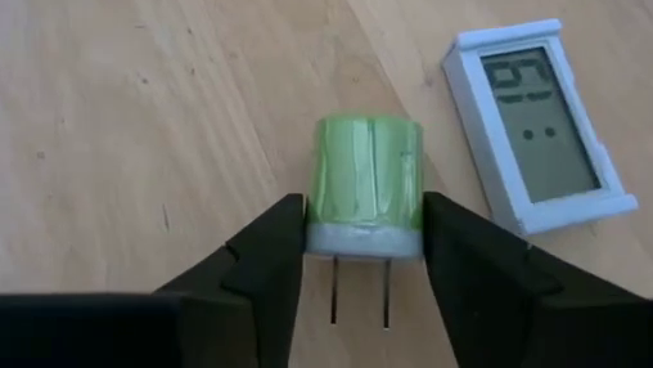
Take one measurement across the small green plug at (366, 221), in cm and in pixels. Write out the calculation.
True span ~ 2.6 cm
Opposite edges: (307, 220), (421, 222)
Span in pixels = sqrt((421 - 307)**2 + (222 - 220)**2) = 114 px
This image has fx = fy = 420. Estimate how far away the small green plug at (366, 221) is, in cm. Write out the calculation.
Distance from the camera = focal length * true span / span in pixels = 420 * 2.6 / 114 = 9.6 cm
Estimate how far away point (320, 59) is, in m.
0.14
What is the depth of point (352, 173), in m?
0.10
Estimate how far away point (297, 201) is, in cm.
10.0
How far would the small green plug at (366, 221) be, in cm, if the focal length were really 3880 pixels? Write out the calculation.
Distance from the camera = focal length * true span / span in pixels = 3880 * 2.6 / 114 = 88.5 cm
